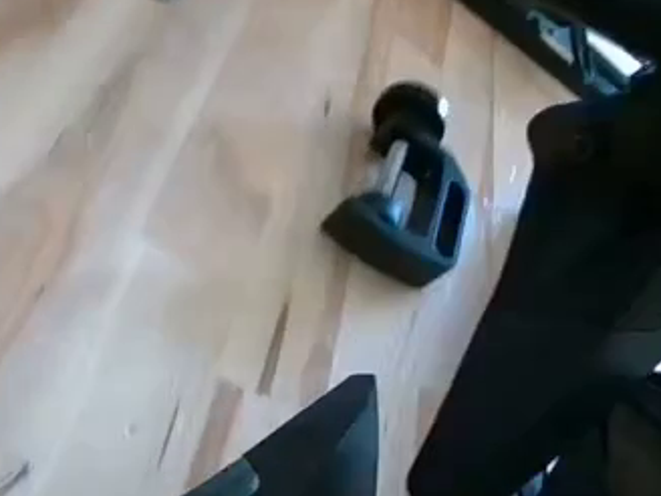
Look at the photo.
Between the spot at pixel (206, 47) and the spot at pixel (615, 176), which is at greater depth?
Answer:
The spot at pixel (206, 47)
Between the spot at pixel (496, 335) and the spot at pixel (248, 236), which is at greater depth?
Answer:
The spot at pixel (248, 236)
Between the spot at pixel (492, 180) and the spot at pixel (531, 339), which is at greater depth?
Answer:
The spot at pixel (492, 180)
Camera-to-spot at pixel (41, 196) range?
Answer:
Around 243 millimetres
